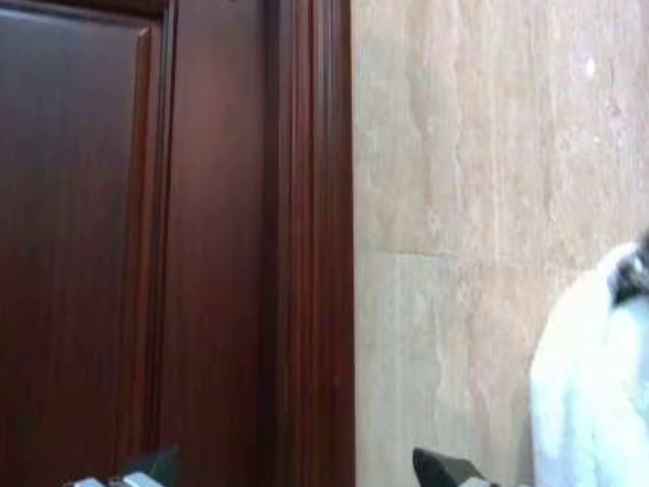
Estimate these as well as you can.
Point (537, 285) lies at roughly 0.571 m from the camera.
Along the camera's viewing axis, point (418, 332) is 0.524 m out.
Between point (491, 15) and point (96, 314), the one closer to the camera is point (96, 314).
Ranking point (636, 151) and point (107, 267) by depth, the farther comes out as point (636, 151).
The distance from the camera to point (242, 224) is 0.585 m.
